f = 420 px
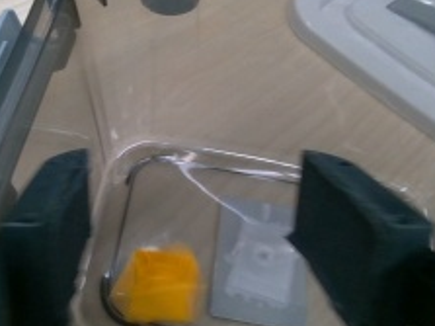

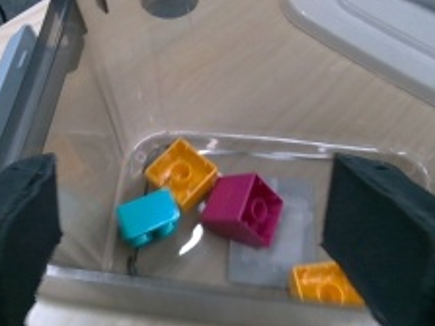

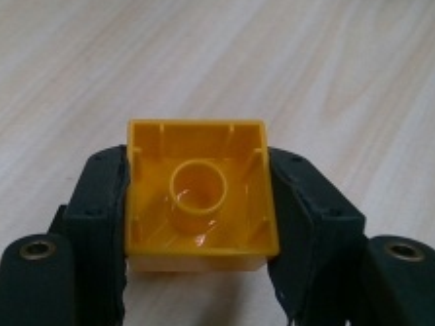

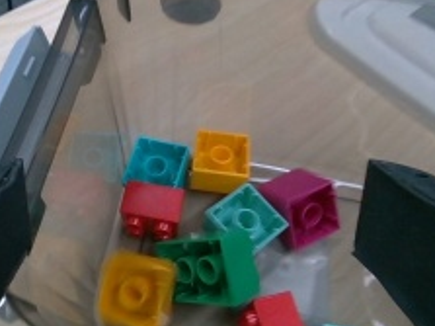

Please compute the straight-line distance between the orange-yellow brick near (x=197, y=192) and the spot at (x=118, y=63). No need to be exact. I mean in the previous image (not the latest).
Approx. 3 in
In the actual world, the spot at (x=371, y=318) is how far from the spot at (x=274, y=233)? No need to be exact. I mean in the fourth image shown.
Approx. 3 in
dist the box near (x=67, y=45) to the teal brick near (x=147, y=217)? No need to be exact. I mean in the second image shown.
Approx. 4 in
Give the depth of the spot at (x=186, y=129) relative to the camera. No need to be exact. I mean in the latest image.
Approx. 10 in
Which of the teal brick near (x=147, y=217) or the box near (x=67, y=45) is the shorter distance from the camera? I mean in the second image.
The box
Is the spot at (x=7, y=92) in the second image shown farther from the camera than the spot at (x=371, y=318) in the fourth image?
No
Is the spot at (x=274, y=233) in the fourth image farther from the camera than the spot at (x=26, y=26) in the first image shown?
Yes
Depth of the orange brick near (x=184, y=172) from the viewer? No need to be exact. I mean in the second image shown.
Approx. 10 in
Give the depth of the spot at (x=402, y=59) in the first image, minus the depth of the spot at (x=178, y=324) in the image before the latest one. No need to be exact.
4 in
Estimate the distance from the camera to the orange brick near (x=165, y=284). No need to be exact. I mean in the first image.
Approx. 9 in
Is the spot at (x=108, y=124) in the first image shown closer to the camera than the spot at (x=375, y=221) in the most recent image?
No
